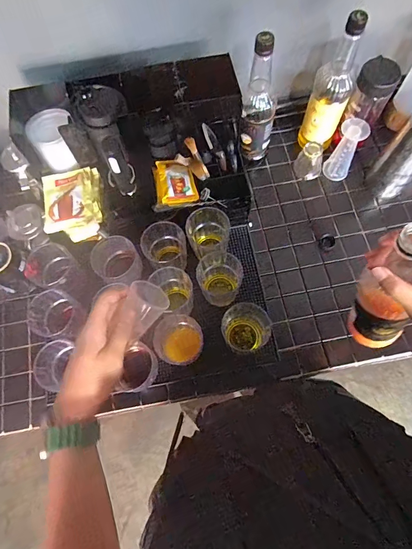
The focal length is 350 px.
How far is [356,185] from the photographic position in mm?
806

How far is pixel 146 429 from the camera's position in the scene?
138.8 centimetres

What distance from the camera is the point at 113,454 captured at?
53.42 inches

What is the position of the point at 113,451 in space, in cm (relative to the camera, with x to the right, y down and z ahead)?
(-36.3, 69.6, 135.7)

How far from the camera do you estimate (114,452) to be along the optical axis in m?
1.358

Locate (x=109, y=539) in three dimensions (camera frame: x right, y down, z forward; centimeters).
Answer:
(-9.7, 26.9, 35.1)

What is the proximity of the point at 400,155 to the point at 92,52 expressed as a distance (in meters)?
0.875

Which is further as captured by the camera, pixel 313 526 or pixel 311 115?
pixel 311 115

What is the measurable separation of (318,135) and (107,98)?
448 mm

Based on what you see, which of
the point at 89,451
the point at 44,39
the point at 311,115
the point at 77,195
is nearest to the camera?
the point at 89,451

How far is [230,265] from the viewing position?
2.139ft

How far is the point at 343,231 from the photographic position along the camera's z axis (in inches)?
30.41

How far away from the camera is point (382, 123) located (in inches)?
33.12

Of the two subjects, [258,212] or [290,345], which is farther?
[258,212]

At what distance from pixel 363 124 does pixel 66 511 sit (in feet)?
2.507

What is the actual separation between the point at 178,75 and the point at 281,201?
0.324m

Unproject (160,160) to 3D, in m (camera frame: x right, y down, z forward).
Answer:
(-0.091, -0.228, 0.689)

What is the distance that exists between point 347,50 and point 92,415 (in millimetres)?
696

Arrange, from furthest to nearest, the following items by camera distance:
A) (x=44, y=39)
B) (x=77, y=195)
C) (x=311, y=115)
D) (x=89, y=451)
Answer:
(x=44, y=39) → (x=311, y=115) → (x=77, y=195) → (x=89, y=451)

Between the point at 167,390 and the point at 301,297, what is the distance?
0.314m

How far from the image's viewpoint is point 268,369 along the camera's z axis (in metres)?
0.643

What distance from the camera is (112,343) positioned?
0.391 m

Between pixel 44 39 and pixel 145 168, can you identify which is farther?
pixel 44 39
